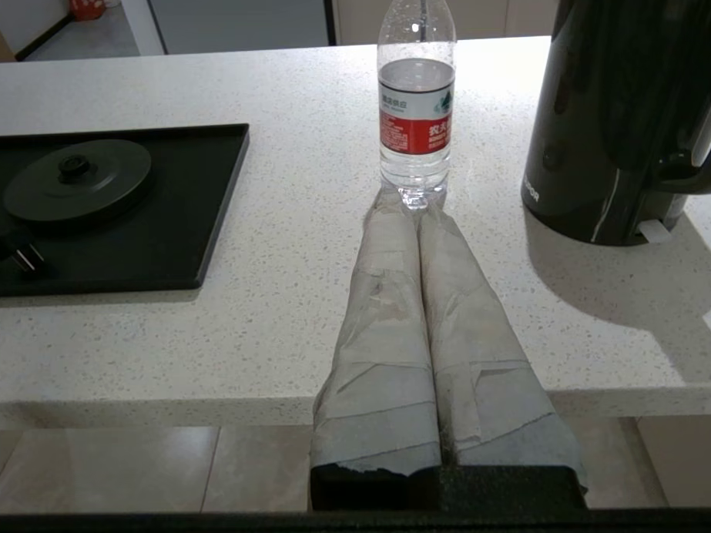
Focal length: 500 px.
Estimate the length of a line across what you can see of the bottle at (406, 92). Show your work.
Physical size ~ 5.8 cm
Endpoints: (379, 91), (453, 94)
Size in the image = sqrt((453 - 379)**2 + (94 - 91)**2) = 74 px
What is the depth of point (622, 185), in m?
0.361
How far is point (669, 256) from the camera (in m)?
0.396
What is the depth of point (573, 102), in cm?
35.2
